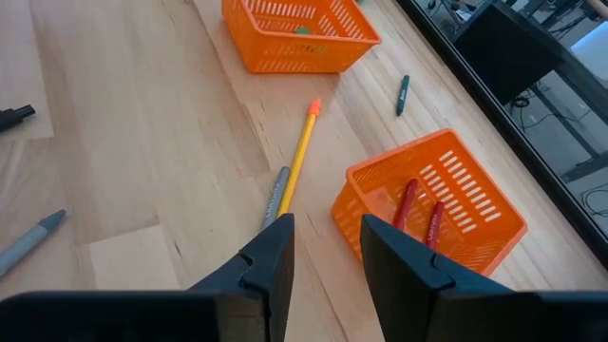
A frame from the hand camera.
My fingers reach the grey crayon at <47, 226> once I move 15.3 cm to the left, 3.2 cm down and 5.3 cm forward.
The gripper's vertical error to the long yellow pencil at <315, 107>, expressed in its own frame, is 0.8 cm up.
